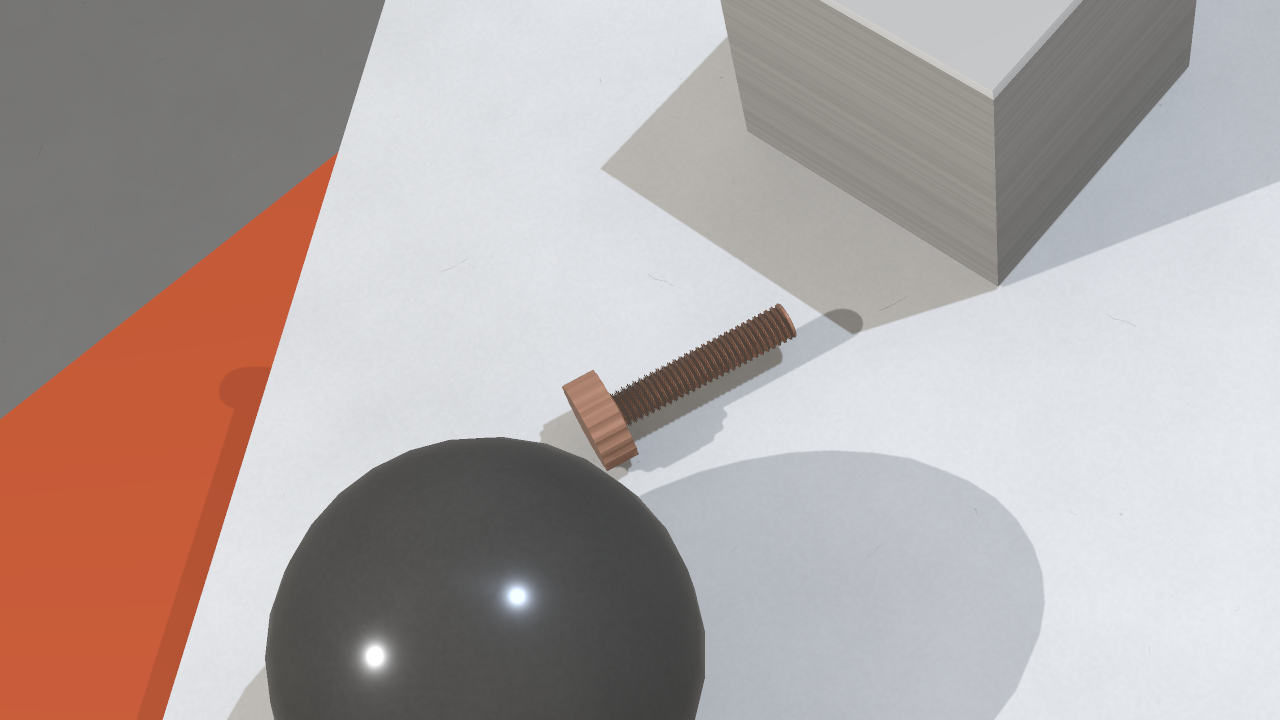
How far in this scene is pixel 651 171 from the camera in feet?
1.098

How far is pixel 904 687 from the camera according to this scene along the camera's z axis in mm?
286

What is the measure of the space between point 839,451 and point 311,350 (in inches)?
3.42

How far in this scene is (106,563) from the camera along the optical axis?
2.148 ft

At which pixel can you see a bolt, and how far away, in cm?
(667, 384), 30.5 cm

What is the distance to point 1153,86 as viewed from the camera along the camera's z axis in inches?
12.54

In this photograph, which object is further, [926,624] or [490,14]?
[490,14]

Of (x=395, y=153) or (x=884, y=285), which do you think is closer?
(x=884, y=285)

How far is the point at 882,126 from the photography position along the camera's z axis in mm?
299

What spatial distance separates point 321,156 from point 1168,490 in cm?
144.9

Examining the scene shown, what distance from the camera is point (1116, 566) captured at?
29.0 cm

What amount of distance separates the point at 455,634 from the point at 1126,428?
11.2cm

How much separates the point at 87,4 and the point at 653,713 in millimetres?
1676

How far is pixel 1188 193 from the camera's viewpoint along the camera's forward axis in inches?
12.46

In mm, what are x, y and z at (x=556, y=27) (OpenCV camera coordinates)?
(-14, -57, 352)

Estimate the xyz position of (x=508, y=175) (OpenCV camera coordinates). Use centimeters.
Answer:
(-2.2, -3.0, 33.9)

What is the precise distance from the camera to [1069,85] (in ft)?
0.951
